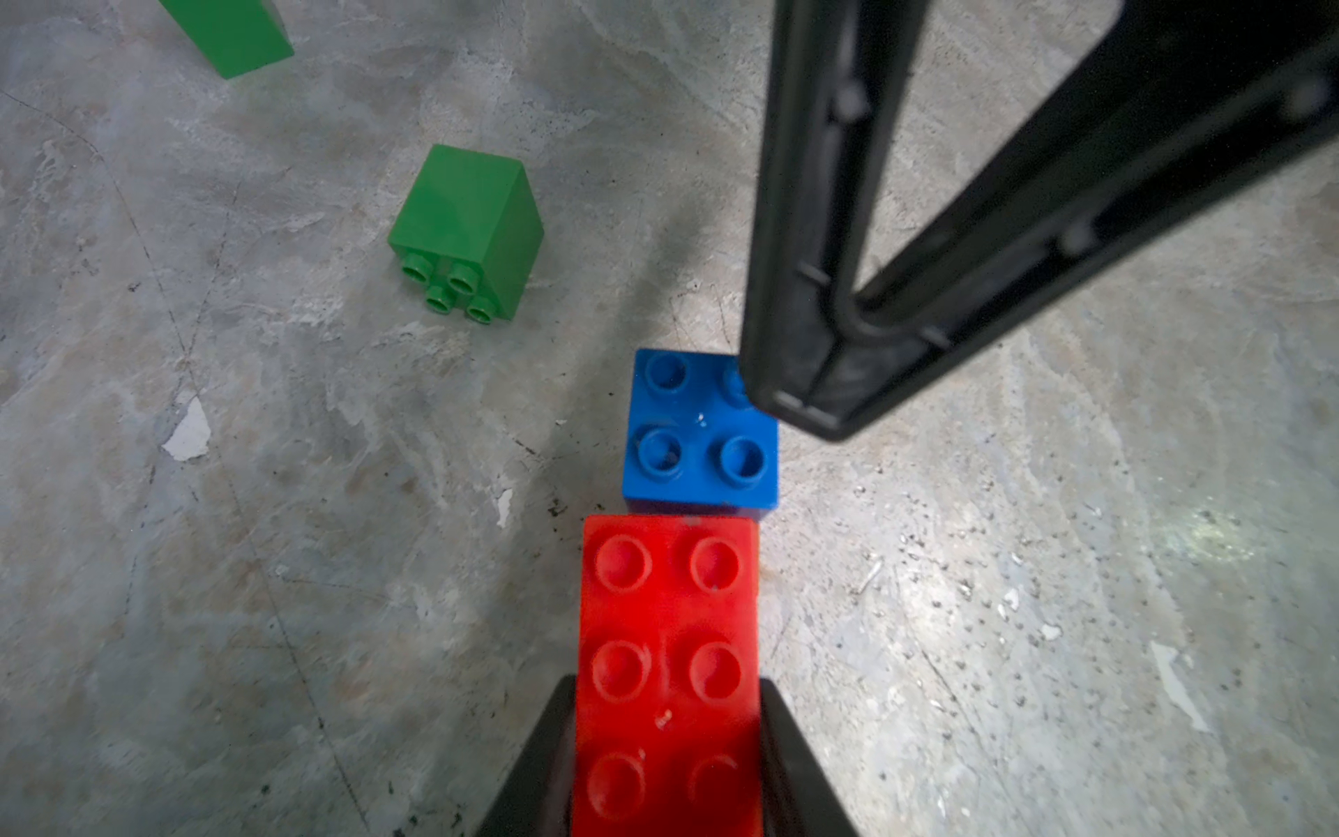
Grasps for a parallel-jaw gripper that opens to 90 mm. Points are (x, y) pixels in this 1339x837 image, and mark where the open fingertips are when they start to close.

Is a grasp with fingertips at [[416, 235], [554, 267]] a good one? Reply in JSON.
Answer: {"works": true}

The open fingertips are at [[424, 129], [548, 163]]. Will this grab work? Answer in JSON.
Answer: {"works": false, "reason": "misses"}

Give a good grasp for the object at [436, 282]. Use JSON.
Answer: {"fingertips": [[393, 266], [568, 215]]}

